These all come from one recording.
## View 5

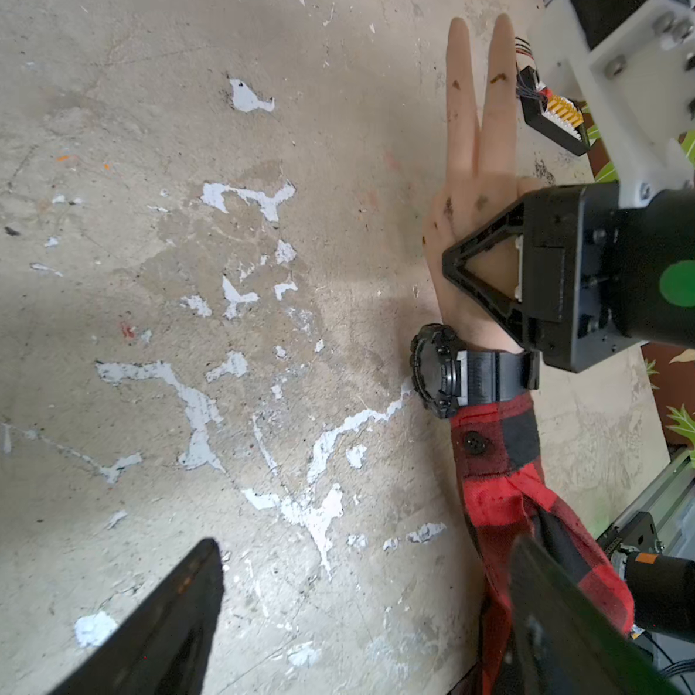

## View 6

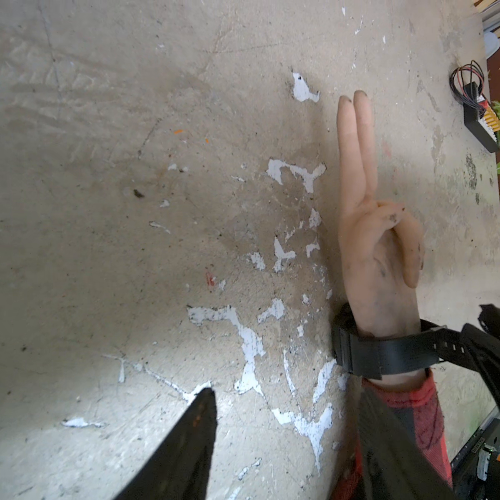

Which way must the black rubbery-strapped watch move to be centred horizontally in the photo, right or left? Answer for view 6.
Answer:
left
